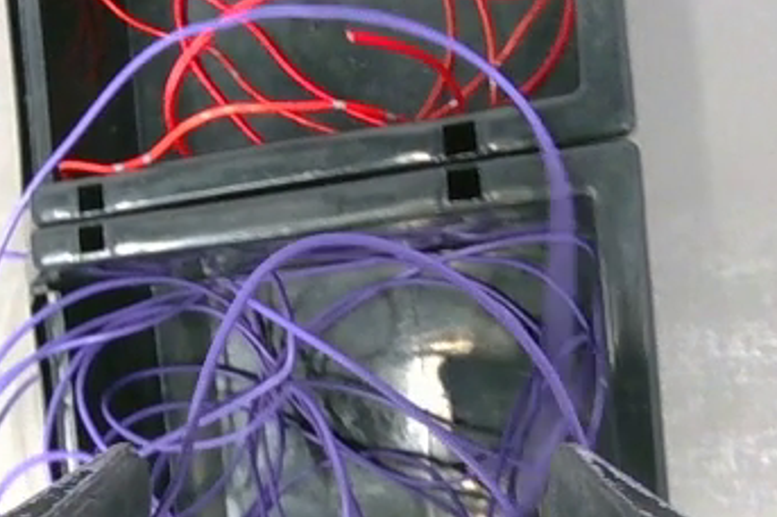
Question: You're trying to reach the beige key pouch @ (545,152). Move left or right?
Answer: I can't spot any beige key pouch.

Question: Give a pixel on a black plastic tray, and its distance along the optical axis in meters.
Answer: (615,336), 0.18 m

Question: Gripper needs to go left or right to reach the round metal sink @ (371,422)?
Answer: I can't tell, because I don't see any round metal sink.

